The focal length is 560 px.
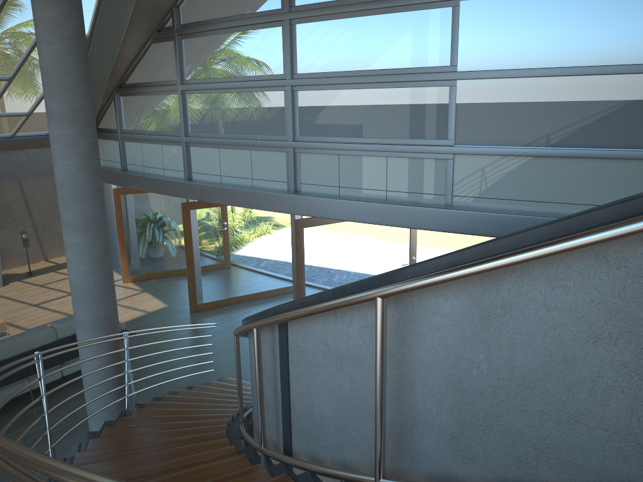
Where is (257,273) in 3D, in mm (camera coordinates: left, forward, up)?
(1182, 10329, -600)

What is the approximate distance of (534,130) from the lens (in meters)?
6.40

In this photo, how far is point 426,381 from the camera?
1921 millimetres

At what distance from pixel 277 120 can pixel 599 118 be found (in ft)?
14.3

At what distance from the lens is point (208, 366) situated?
782 cm

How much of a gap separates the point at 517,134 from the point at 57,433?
6.29 meters

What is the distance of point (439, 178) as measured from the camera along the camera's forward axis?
709 cm

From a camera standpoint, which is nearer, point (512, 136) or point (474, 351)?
point (474, 351)

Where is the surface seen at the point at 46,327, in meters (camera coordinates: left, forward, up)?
(3.44, 6.97, -1.08)

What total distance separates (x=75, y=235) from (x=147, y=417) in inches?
66.2

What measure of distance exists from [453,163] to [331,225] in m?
2.09

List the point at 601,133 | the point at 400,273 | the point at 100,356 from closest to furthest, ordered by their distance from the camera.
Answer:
the point at 400,273, the point at 100,356, the point at 601,133

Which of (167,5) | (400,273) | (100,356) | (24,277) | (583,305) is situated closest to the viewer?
(583,305)

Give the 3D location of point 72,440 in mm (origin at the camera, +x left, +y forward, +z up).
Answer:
(2758, 6169, -2209)

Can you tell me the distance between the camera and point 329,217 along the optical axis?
7.80m

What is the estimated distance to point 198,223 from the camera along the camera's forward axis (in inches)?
376

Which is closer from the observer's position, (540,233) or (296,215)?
(540,233)

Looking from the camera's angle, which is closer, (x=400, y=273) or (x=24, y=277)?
(x=400, y=273)

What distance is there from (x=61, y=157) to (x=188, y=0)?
214 inches

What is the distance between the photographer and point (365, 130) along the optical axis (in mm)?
7519

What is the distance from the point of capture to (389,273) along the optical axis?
1.92 m

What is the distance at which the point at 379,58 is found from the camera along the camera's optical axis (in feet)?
23.5

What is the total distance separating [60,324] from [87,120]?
135 inches
